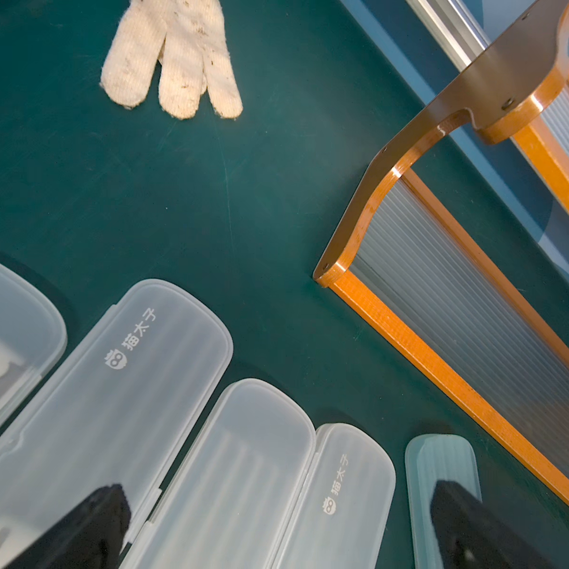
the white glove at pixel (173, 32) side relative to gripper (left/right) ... left
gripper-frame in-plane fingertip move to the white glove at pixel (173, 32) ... left 8.2 centimeters, then up 15.5 centimeters
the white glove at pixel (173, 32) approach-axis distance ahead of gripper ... 24.8 centimeters
